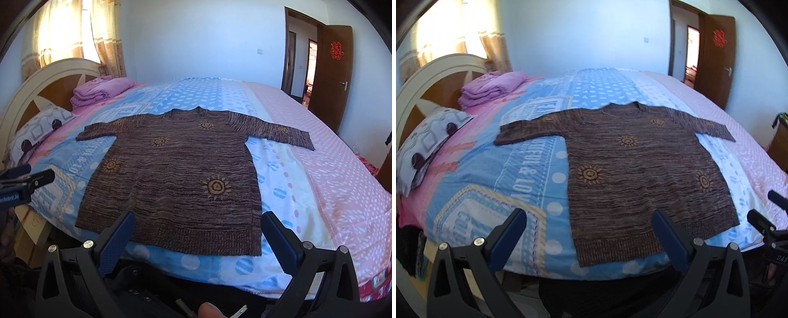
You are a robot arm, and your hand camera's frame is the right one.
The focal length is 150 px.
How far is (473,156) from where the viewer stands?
382 mm

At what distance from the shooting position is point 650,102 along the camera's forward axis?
1.911ft

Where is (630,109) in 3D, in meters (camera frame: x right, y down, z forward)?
(0.167, -0.223, 0.534)

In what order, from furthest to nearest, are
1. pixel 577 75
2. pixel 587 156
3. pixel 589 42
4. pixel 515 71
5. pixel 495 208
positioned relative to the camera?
pixel 515 71 > pixel 589 42 > pixel 577 75 > pixel 587 156 > pixel 495 208

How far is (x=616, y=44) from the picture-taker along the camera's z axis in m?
1.698

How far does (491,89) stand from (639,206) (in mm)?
1167

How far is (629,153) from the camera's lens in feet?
1.174

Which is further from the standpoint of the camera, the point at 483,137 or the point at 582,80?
the point at 582,80

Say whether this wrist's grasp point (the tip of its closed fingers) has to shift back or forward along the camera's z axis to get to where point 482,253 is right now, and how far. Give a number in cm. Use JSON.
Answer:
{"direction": "back", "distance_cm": 7.6}

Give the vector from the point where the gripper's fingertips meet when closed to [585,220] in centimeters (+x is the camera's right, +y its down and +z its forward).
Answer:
(-0.2, 6.0, 12.0)

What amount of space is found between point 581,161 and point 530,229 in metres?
0.185

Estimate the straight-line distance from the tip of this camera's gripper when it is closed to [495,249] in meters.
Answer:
0.086

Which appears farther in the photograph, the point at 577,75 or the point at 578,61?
the point at 578,61

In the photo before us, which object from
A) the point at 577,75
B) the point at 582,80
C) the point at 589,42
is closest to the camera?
the point at 582,80

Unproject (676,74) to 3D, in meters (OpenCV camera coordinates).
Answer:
(2.586, -2.663, 3.149)

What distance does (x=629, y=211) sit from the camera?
25.9cm

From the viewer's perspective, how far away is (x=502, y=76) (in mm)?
929

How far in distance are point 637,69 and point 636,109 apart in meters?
2.087

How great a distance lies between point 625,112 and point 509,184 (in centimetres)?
45.1

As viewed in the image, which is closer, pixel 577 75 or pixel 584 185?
pixel 584 185

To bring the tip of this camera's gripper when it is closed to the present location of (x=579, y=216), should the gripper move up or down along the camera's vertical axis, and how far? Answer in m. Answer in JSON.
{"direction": "down", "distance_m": 0.054}

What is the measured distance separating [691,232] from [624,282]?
15.8 centimetres

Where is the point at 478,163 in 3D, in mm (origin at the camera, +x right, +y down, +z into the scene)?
(-322, -10, 357)

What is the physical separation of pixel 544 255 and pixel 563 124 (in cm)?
38.5

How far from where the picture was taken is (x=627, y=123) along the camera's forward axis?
0.463 metres

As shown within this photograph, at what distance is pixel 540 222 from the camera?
0.251 metres

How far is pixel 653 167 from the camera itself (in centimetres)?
31.8
